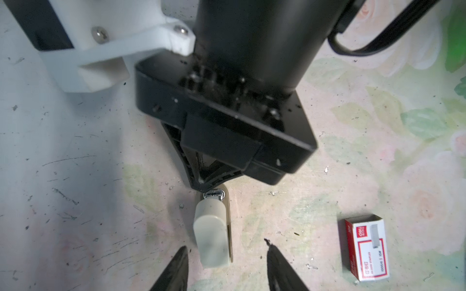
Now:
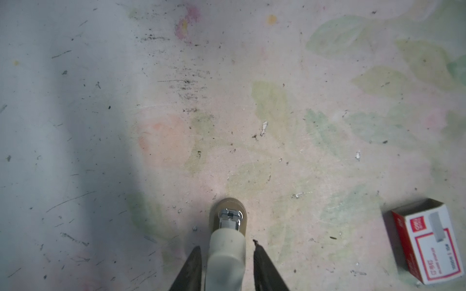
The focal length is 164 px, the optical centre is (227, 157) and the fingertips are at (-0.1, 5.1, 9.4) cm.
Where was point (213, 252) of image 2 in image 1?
[198, 216]
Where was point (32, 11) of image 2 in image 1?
out of view
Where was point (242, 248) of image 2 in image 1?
[224, 217]
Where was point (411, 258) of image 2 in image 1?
[353, 259]
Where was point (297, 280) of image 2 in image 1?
[262, 266]
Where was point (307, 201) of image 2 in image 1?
[281, 199]
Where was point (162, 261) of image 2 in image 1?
[146, 231]
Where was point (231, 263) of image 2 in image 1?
[216, 224]
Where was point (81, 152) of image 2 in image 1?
[89, 117]
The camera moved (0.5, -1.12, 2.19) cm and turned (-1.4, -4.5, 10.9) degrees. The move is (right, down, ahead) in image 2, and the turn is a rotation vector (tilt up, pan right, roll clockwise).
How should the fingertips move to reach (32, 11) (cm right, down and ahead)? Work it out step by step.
Same point in image 1: out of view, so can't triangulate
Estimated depth ≈ 14.4 cm
Right of the camera ≈ -17.0 cm
Down from the camera ≈ -12.1 cm
Offset = (right, down, depth) - fingertips = (-17.0, -12.1, 14.4) - (-0.1, 5.1, 9.4) = (-16.9, -17.2, 5.0) cm
If I closed now, would that point be between the fingertips? no
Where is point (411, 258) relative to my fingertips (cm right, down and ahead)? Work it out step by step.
Same point in image 1: (353, 259)
Lens distortion: small
With the camera's turn undone = (353, 259) rotated by (1.4, 4.5, -10.9) degrees = (391, 232)
Disparity in y = 232 - 258 = -26 px
Pixels from centre = 232 - 157 = 75 px
Depth = (focal length × move down - pixels from centre × move ahead) / disparity = (164 × (-1.12) - 75 × 2.19) / (-26) = (-183.68 - 164.25) / (-26) = -347.93 / (-26) = 13.4 cm
Right of the camera ≈ 15.2 cm
Down from the camera ≈ 7.6 cm
Offset = (right, down, depth) - fingertips = (15.2, 7.6, 13.4) - (-0.1, 5.1, 9.4) = (15.3, 2.5, 4.0) cm
If I closed now, would that point be between the fingertips? no
